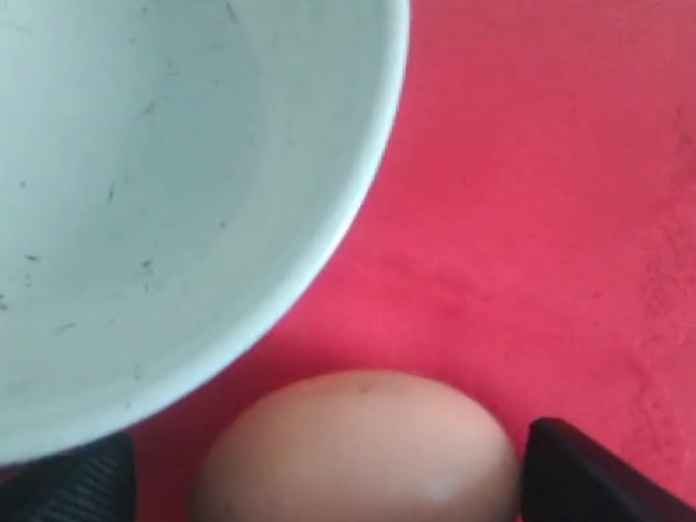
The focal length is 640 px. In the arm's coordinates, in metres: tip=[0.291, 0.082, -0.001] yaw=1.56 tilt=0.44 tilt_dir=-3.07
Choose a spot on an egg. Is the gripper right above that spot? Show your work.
Egg: at (355, 498)
Spot straight below the gripper: (335, 465)
Offset right in the image ≈ 0.003 m
Offset up in the image ≈ 0.000 m
Image right, in the arm's axes = (cos(yaw), sin(yaw)) = (cos(1.56), sin(1.56)) = (0.011, 1.000)
Image up, in the arm's axes = (-sin(yaw), cos(yaw)) = (-1.000, 0.011)
Move = offset right × image right + offset up × image up = 0.003 × (0.011, 1.000) + 0.000 × (-1.000, 0.011) = (0.000, 0.003) m
Goal = tip + move = (0.291, 0.082) + (0.000, 0.003) = (0.291, 0.085) m
Distance to move = √(0.000² + 0.003²) = 0.003 m
Lined up (within 0.02 m)? 0.003 < 0.02, so yes
